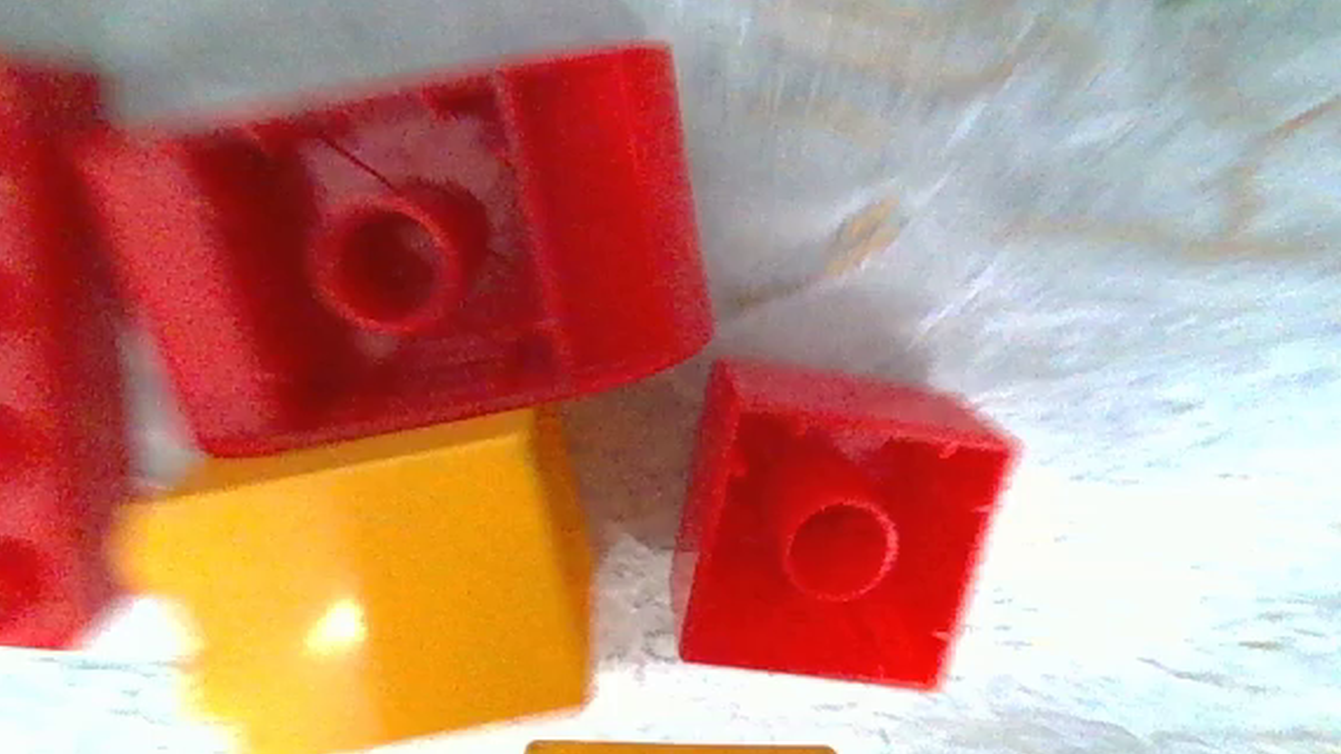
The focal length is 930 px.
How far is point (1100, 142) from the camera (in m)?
0.11
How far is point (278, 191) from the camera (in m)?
0.10
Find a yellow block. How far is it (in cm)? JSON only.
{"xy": [381, 590], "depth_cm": 9.1}
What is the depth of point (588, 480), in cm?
12.2
